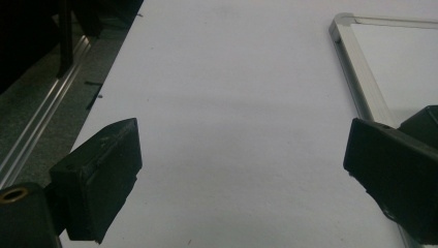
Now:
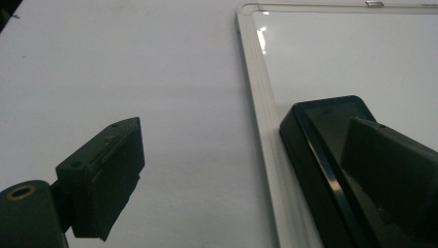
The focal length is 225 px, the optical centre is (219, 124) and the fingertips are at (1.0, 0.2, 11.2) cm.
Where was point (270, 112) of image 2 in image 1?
[384, 115]
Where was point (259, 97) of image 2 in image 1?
[373, 101]
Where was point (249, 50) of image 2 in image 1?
[355, 58]
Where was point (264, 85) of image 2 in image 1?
[374, 90]
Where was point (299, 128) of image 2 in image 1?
[434, 128]
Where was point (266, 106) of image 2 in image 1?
[380, 110]
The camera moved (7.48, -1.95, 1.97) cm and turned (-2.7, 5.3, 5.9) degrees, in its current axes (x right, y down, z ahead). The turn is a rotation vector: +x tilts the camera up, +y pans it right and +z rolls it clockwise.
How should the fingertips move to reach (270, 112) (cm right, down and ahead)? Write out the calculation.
Match in image 1: (384, 115)
Lens distortion: small
Without the rotation = (384, 115) rotated by (2.7, -5.3, -5.9) degrees = (352, 90)
Shift in x = 352 - 270 = 82 px
Pixels from centre = 352 - 219 = 133 px
Depth = (focal length * move right - pixels from centre * move ahead) / shift = (225 * 7.48 - 133 * 1.97) / 82 = (1683 - 262.01) / 82 = 1420.99 / 82 = 17.3 cm
Right of the camera = (x - centre x) * depth / focal length = (270 - 219) * 17.3 / 225 = 3.9 cm
Down from the camera = (y - centre y) * depth / focal length = (112 - 124) * 17.3 / 225 = -0.9 cm
From the fingertips = (right, down, depth) - fingertips = (3.9, -0.9, 17.3) - (1.0, 0.2, 11.2) = (2.9, -1.1, 6.1) cm
Between the fingers? no
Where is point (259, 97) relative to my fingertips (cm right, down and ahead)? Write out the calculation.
Match in image 1: (373, 101)
Lens distortion: small
Without the rotation = (373, 101) rotated by (2.7, -5.3, -5.9) degrees = (342, 78)
Shift in x = 342 - 259 = 83 px
Pixels from centre = 342 - 219 = 123 px
Depth = (focal length * move right - pixels from centre * move ahead) / shift = (225 * 7.48 - 123 * 1.97) / 83 = (1683 - 242.31) / 83 = 1440.69 / 83 = 17.4 cm
Right of the camera = (x - centre x) * depth / focal length = (259 - 219) * 17.4 / 225 = 3.1 cm
Down from the camera = (y - centre y) * depth / focal length = (97 - 124) * 17.4 / 225 = -2.1 cm
From the fingertips = (right, down, depth) - fingertips = (3.1, -2.1, 17.4) - (1.0, 0.2, 11.2) = (2.1, -2.3, 6.2) cm
Between the fingers? no
